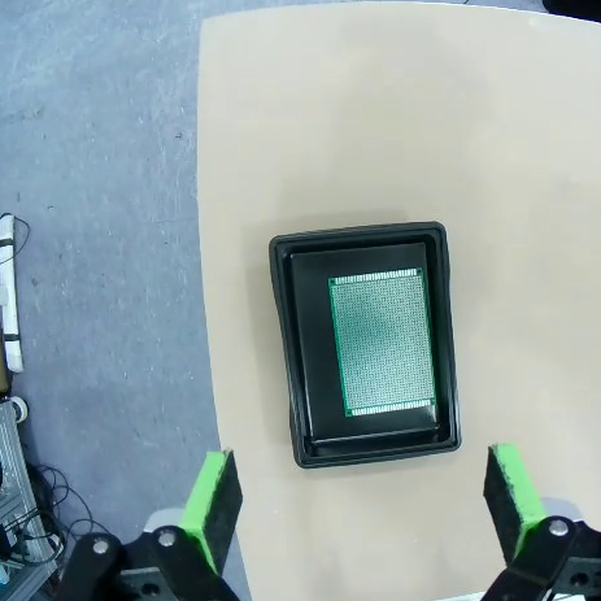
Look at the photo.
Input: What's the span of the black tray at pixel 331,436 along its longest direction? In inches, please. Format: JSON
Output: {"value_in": 7.5}
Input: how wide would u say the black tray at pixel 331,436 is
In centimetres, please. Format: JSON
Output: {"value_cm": 13.2}
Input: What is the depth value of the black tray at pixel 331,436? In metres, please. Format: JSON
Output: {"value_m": 0.397}
